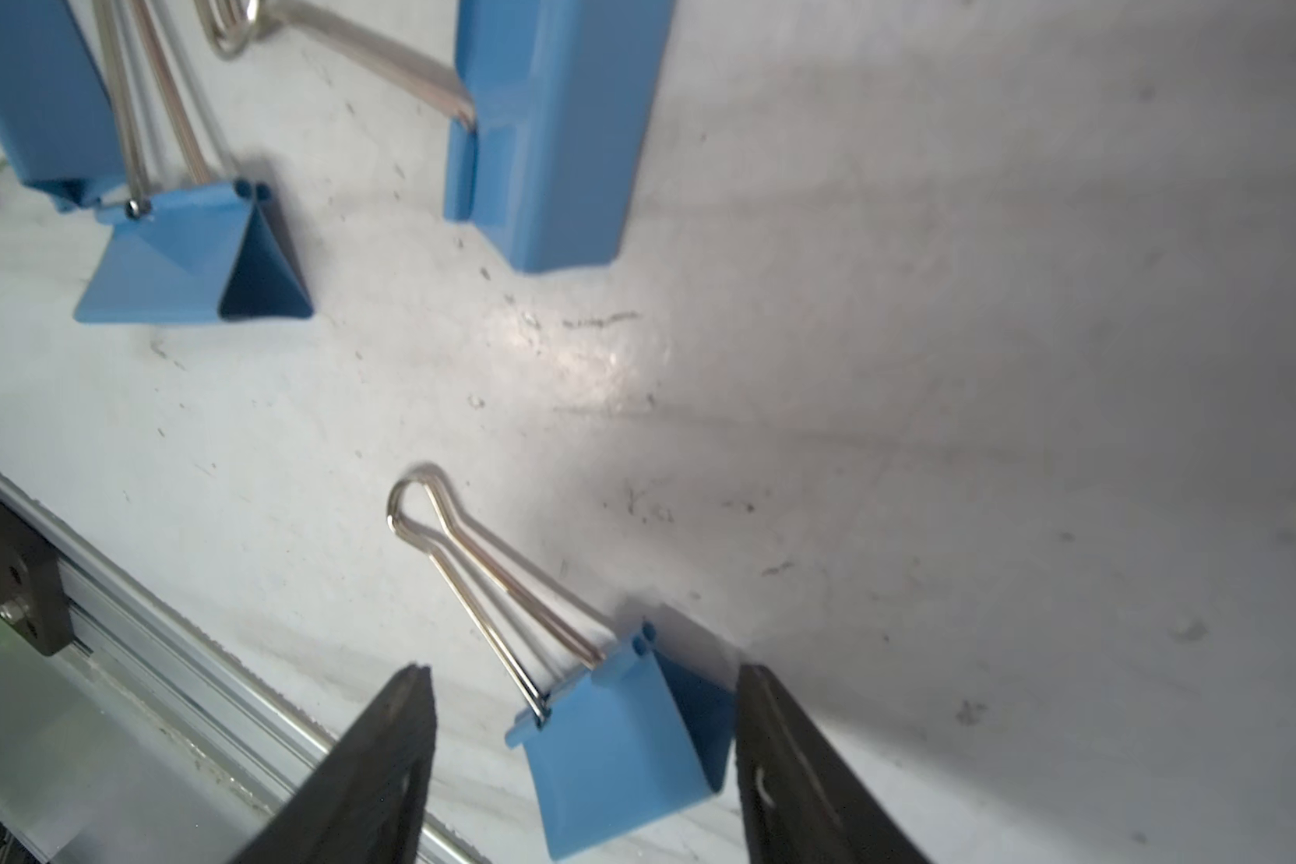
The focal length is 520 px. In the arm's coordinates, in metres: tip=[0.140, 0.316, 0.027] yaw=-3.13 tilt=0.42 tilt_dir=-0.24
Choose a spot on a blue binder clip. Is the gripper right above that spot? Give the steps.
Blue binder clip: pixel (626, 735)
Spot straight below the gripper: (606, 659)
Error right in the picture ≈ 0.007 m
Error up in the picture ≈ -0.011 m
Picture right, in the arm's axes = (cos(yaw), sin(yaw)) = (cos(-3.13), sin(-3.13)) = (-1.000, -0.012)
Picture up, in the arm's axes = (-sin(yaw), cos(yaw)) = (0.012, -1.000)
Move = error right × picture right + error up × picture up = 0.007 × (-1.000, -0.012) + (-0.011) × (0.012, -1.000) = (-0.007, 0.011) m
Target = tip + move = (0.140, 0.316) + (-0.007, 0.011) = (0.133, 0.327) m
Length of the move = √((-0.007)² + 0.011²) = 0.013 m
Lined up (within 0.02 m)? 0.013 < 0.02, so yes
